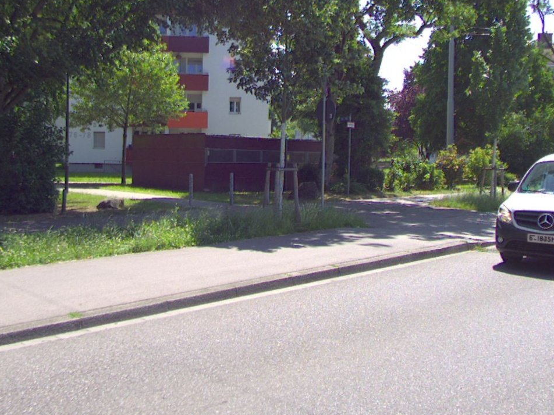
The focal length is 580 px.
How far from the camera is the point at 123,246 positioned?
8.61m

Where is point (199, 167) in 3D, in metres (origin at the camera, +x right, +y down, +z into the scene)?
(-3.02, -1.49, 22.19)

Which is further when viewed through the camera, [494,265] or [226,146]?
[226,146]

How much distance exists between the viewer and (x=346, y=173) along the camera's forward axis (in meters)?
22.9

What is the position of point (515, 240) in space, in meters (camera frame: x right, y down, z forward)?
(3.44, 0.43, 9.13)

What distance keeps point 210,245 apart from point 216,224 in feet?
4.76

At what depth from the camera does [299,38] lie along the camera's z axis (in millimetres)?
11505

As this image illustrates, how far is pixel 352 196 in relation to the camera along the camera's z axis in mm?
20799

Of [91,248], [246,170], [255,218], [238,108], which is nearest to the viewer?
[91,248]

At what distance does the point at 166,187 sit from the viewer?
23.5 meters

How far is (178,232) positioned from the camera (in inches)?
405

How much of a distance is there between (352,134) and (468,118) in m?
24.5

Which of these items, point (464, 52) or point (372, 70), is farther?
point (464, 52)

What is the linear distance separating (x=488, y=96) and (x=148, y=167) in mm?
13296

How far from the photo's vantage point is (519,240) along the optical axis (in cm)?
915

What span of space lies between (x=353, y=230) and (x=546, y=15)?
36057 millimetres

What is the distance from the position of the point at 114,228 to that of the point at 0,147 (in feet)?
15.4

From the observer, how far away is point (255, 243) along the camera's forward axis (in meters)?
9.78

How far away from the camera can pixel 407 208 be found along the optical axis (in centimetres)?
1759

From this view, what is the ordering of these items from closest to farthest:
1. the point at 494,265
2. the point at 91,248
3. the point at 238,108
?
the point at 91,248 → the point at 494,265 → the point at 238,108

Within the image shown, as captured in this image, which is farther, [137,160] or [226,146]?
[137,160]

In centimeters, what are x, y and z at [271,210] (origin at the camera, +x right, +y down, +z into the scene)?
(-14, 5, 1160)

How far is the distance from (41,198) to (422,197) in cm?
1386
